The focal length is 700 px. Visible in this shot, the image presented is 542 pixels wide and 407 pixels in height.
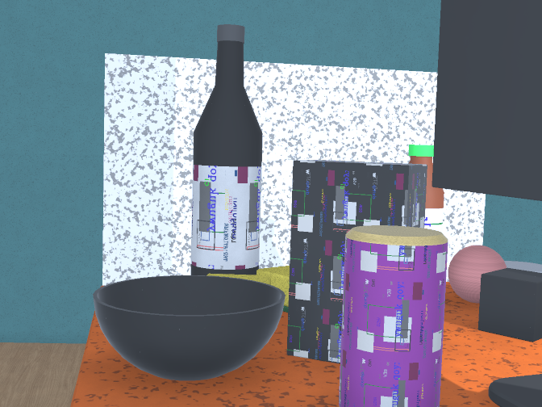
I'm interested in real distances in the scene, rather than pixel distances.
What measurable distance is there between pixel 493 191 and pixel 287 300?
0.794 ft

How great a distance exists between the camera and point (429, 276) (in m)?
0.43

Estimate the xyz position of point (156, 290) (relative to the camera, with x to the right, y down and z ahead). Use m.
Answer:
(-0.098, 0.074, 0.606)

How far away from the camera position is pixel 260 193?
77.8cm

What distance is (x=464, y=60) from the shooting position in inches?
25.85

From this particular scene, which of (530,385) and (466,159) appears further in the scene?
(466,159)

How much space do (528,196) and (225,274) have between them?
308 mm

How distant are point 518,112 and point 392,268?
237 mm

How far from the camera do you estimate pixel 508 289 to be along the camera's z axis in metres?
0.66

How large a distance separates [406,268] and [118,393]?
21.9 centimetres

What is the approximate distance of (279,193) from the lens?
1.16 m

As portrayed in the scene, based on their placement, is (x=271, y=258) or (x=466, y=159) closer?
(x=466, y=159)

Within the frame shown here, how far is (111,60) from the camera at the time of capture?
108.9cm

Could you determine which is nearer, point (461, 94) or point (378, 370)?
point (378, 370)

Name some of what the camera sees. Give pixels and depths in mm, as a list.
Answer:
- cube (519,304): 655 mm
- ball (472,269): 780 mm
- bowl (188,335): 478 mm
- bottle (227,169): 746 mm

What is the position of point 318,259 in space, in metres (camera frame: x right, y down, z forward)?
(0.039, 0.045, 0.571)

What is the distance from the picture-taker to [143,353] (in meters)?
0.49

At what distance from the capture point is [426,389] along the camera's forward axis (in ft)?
1.43
